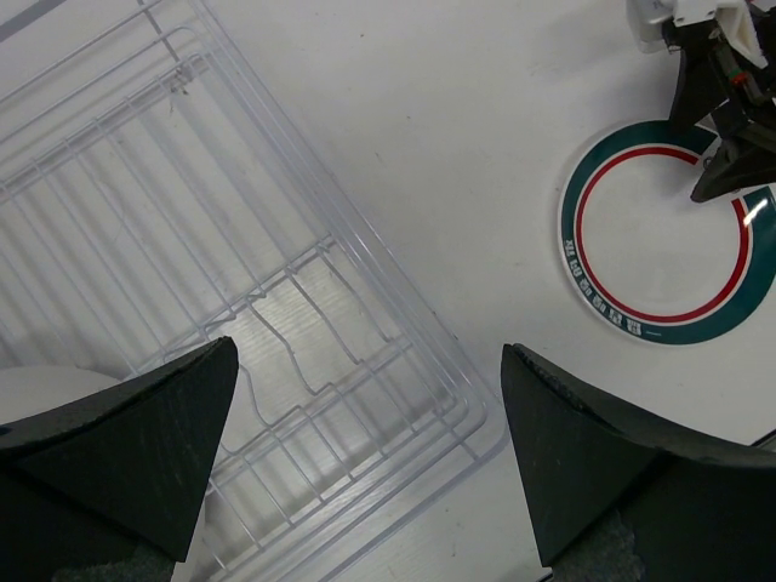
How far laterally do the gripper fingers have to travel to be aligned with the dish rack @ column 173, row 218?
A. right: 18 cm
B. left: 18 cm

B.

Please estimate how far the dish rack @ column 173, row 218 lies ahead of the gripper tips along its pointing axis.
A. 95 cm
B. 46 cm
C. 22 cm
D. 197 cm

C.

